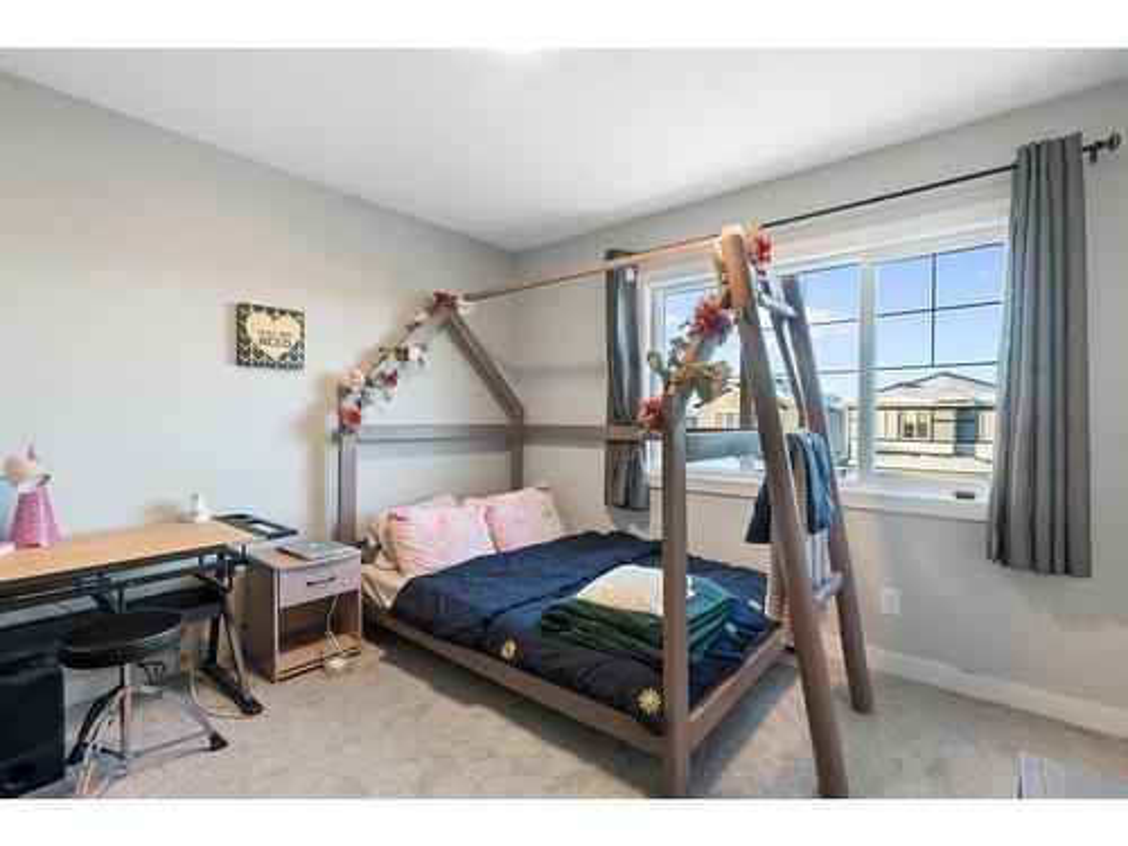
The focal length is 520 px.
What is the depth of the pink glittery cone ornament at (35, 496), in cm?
191.2
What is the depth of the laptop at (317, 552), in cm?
252.9
